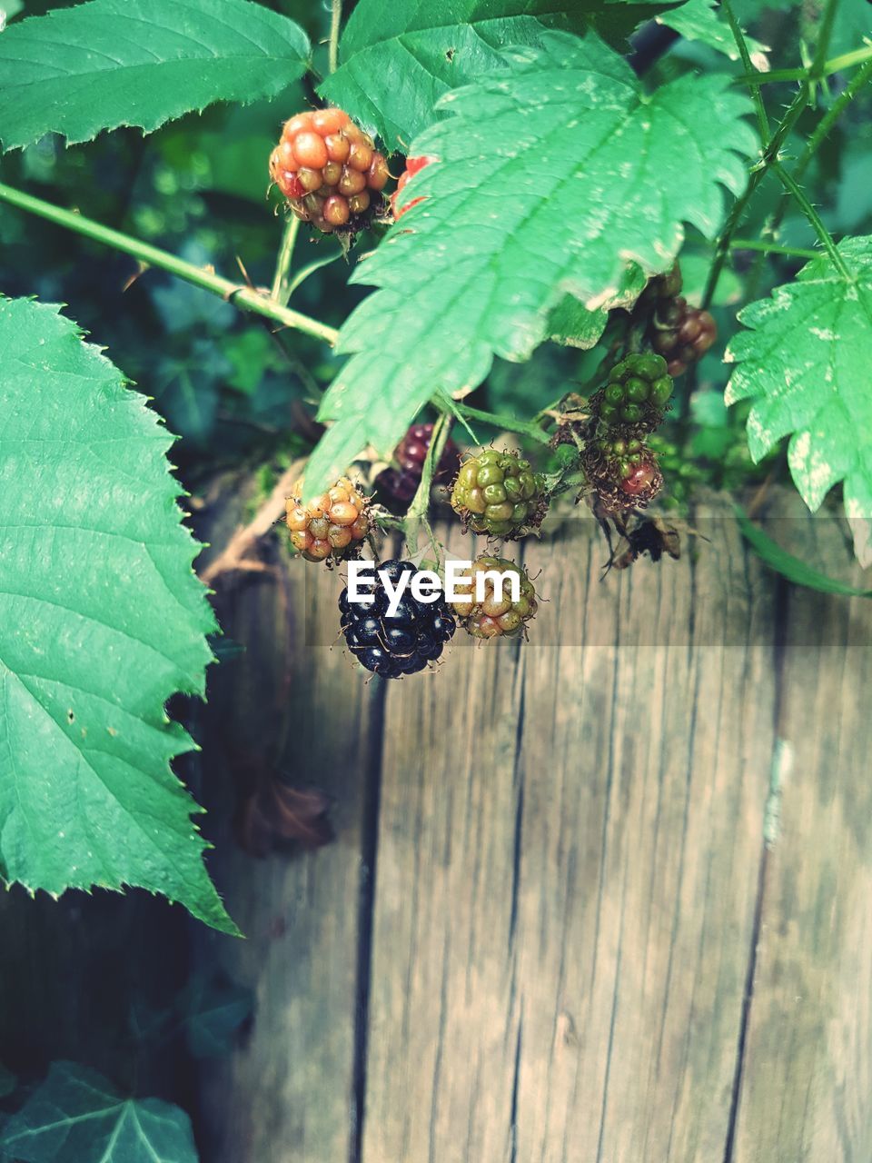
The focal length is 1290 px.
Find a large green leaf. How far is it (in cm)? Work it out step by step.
Location: (527, 224)
Opposite edges: (307, 476), (726, 78)
Span in pixels = √((726 − 307)² + (476 − 78)²) = 578 px
Physical span ≈ 7.1 cm
Distance = focal length × physical span / span in pixels = 1290 × 7.1 / 578 = 15.8 cm
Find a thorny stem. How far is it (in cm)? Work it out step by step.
Location: (426, 485)
Opposite edges: (411, 551), (443, 412)
Span in pixels = √((443 − 411)² + (551 − 412)²) = 143 px
Physical span ≈ 2.1 cm
Distance = focal length × physical span / span in pixels = 1290 × 2.1 / 143 = 18.9 cm
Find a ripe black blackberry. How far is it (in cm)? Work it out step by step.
Location: (395, 628)
Opposite edges: (341, 614), (447, 640)
Span in pixels = √((447 − 341)² + (640 − 614)²) = 109 px
Physical span ≈ 1.6 cm
Distance = focal length × physical span / span in pixels = 1290 × 1.6 / 109 = 18.9 cm
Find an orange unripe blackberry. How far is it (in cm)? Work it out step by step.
Location: (328, 170)
Opposite edges: (297, 114), (361, 228)
Span in pixels = √((361 − 297)² + (228 − 114)²) = 131 px
Physical span ≈ 1.9 cm
Distance = focal length × physical span / span in pixels = 1290 × 1.9 / 131 = 18.7 cm
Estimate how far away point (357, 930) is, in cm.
25.8
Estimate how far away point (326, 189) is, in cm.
18.8
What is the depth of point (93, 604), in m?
0.185
